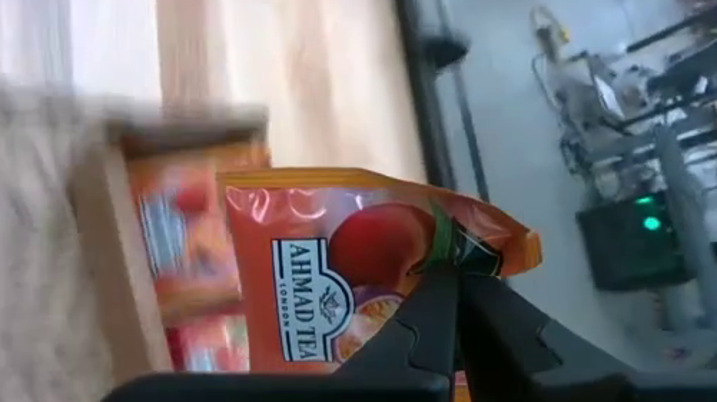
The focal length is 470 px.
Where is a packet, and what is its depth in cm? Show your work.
Location: (344, 229)
Edge pixels: (241, 274), (540, 255)
Span in the image = √((540 - 241)² + (274 - 255)²) = 300 px
True span ≈ 7.1 cm
Depth = focal length · true span / span in the image = 470 · 7.1 / 300 = 11.1 cm
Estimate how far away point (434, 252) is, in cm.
10.8
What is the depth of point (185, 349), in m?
0.196
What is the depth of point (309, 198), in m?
0.109
